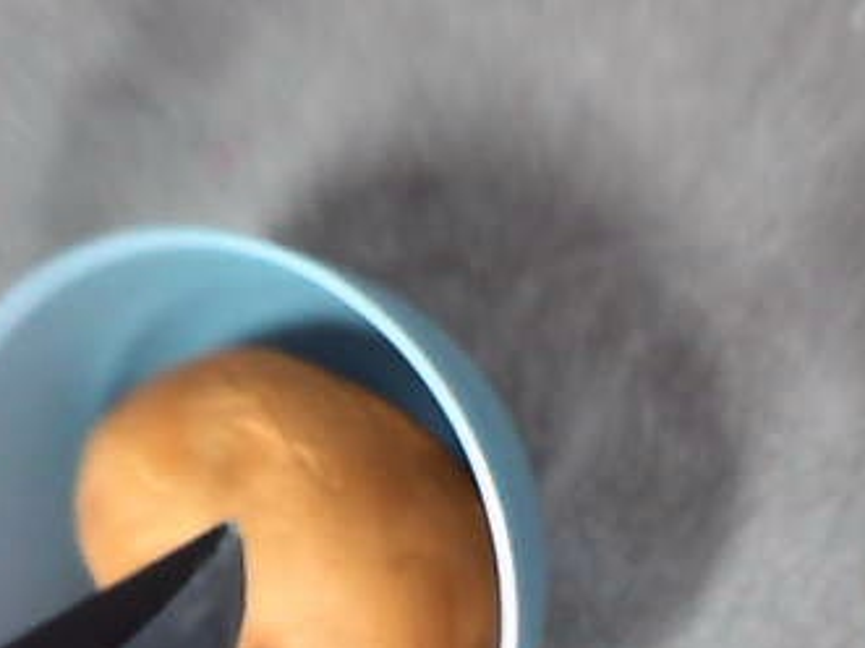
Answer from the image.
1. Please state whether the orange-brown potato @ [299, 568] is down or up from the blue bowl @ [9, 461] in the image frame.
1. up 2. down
2
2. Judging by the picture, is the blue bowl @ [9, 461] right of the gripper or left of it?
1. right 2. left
2
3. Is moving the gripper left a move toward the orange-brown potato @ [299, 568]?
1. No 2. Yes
2
